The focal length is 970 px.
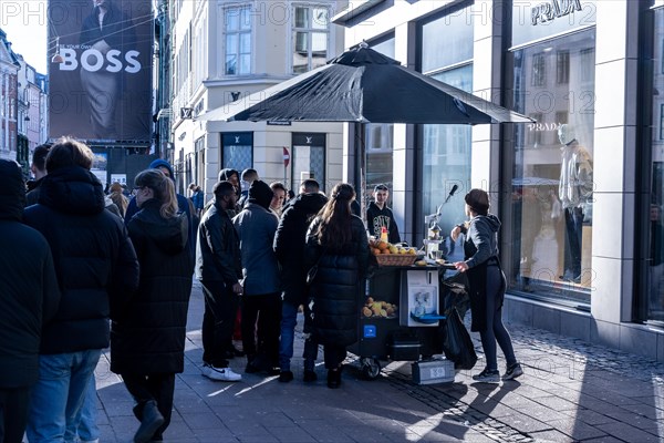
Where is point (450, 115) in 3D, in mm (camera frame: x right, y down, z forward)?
(1099, -976, 8930)

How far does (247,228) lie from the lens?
9234 mm

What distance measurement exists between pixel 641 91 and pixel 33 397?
783cm

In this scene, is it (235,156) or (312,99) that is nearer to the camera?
(312,99)

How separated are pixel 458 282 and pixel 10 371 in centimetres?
569

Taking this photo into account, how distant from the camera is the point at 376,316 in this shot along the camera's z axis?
907cm

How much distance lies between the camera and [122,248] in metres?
5.36

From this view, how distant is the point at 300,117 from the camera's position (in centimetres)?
866

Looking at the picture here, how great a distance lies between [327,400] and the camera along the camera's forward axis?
802 centimetres

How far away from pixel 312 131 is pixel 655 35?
20.4 meters

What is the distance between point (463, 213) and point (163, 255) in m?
9.24

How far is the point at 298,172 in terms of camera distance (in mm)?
30641

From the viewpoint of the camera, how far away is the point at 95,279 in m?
5.13

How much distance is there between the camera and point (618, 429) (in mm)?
7109

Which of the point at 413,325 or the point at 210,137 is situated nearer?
the point at 413,325

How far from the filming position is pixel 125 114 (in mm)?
35625

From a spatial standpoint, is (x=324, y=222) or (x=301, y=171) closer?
(x=324, y=222)

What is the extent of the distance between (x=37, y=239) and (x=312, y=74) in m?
5.53

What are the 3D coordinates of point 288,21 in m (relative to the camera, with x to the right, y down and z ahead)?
(-1.41, -6.44, 31.17)

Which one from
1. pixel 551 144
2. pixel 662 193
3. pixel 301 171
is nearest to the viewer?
pixel 662 193

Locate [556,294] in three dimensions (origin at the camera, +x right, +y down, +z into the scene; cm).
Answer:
(286, 92, 1234)

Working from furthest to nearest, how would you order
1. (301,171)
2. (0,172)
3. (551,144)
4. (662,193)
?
1. (301,171)
2. (551,144)
3. (662,193)
4. (0,172)

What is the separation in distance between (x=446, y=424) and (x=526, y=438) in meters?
0.65
